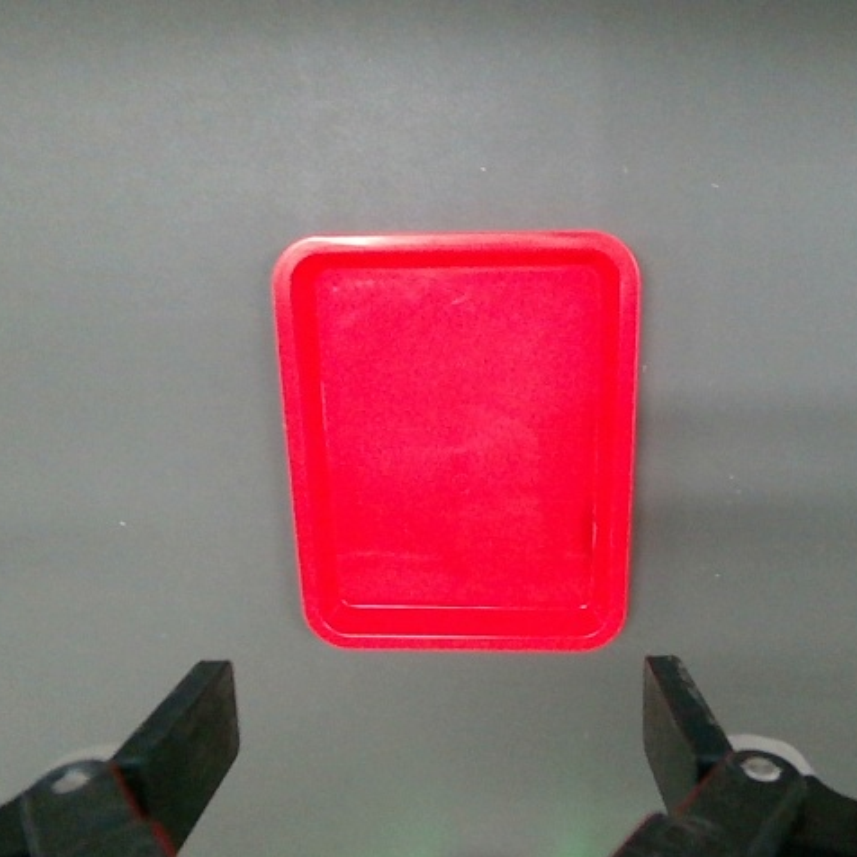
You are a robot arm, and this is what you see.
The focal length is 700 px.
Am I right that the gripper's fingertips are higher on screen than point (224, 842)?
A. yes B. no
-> A.
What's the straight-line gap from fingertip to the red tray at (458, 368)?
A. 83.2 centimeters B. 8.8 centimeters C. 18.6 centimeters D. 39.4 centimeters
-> D.
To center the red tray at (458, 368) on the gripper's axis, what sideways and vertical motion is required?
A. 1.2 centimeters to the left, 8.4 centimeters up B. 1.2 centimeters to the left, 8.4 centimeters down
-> A.
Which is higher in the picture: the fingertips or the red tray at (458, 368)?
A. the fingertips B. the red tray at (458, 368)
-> B.
